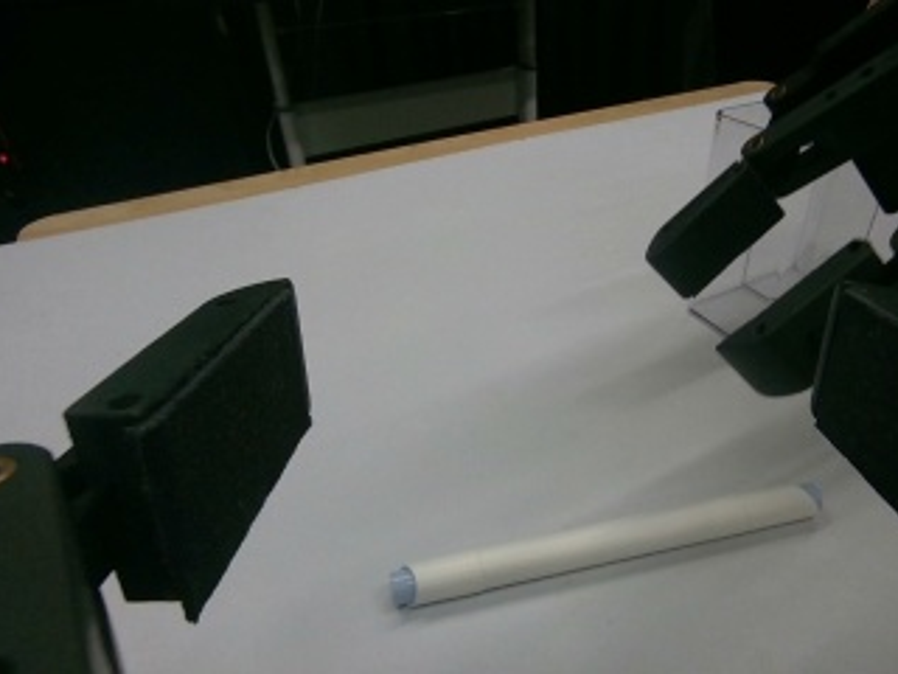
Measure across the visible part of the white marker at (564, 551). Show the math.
Actual size ≈ 14.8 cm
Edges: (394, 589), (819, 495)
Size in pixels = √((819 − 394)² + (589 − 495)²) = 435 px
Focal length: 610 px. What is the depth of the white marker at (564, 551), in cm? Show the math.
Depth = focal length × actual size / size in pixels = 610 × 14.8 / 435 = 20.8 cm
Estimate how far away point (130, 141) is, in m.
1.73
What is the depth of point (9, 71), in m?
1.60
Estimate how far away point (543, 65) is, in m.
1.91
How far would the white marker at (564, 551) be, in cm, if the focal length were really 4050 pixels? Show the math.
Depth = focal length × actual size / size in pixels = 4050 × 14.8 / 435 = 137.8 cm
